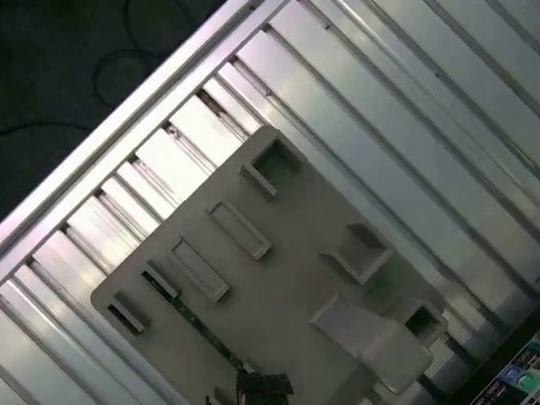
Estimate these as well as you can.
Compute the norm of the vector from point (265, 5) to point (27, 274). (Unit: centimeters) 30.1 centimeters
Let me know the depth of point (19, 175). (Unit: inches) 44.6 inches
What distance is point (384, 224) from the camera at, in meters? 0.380 meters
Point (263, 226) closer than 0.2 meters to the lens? No
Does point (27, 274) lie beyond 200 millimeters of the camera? Yes
